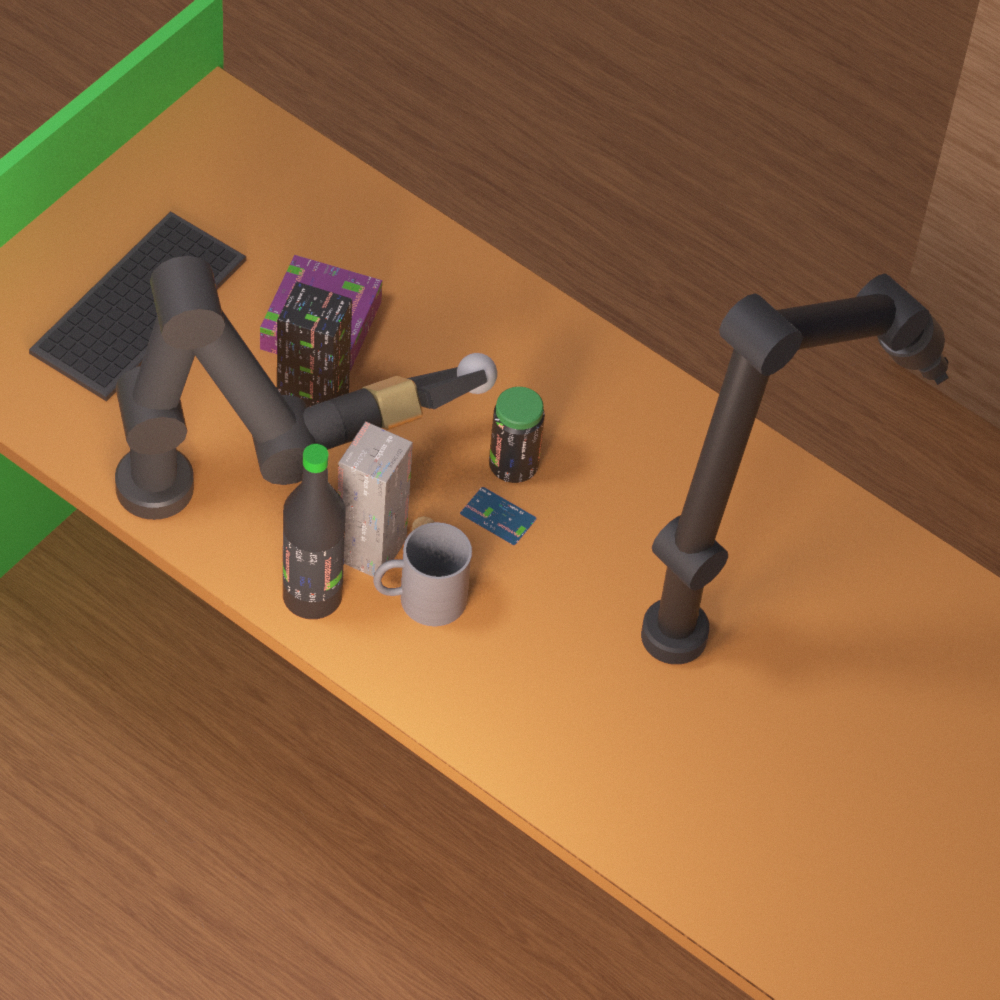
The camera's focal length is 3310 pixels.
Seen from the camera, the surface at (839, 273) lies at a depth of 548 centimetres.
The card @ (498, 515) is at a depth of 427 centimetres.
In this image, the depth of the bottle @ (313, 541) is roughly 402 centimetres.
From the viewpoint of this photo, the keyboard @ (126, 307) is 441 centimetres away.
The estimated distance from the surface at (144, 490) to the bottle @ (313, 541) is 31 centimetres.
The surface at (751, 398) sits 377 centimetres from the camera.
